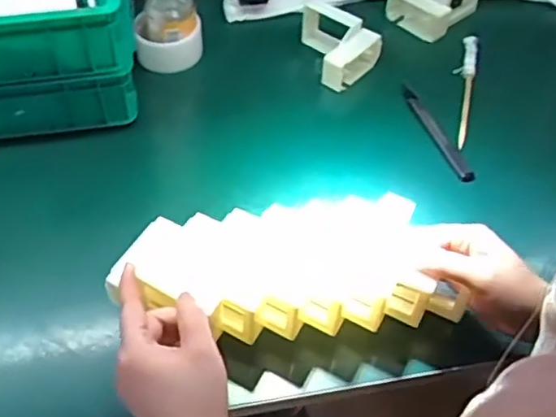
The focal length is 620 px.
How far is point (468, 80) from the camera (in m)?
0.715
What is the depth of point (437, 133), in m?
0.669
